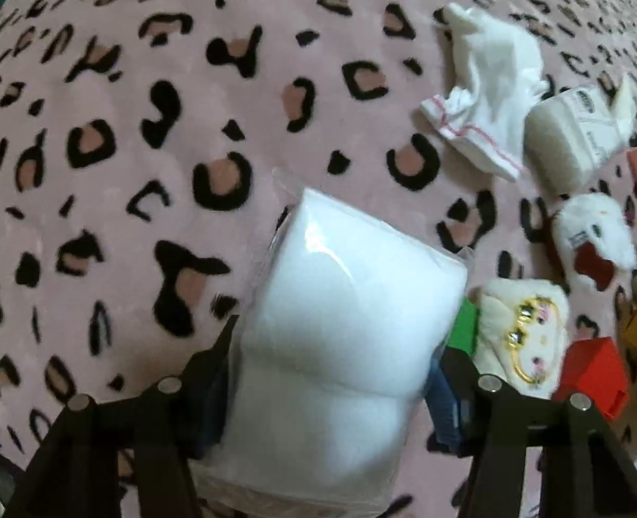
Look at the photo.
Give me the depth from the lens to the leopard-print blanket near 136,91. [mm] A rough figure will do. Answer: 159 mm.
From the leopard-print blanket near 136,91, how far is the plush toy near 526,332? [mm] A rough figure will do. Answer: About 259 mm, straight-line.
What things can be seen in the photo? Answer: A plastic-wrapped white bundle, a white cloth item with a pink stripe, a white roll-like item, small fuzzy white items, red and green objects, a patterned blanket and black gripper jaws
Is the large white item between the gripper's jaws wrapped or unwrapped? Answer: Wrapped in clear plastic
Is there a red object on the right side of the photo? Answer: Yes
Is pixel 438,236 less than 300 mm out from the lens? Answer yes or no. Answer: Yes
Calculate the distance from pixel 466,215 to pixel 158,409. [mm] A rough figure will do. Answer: That's roughly 177 mm.
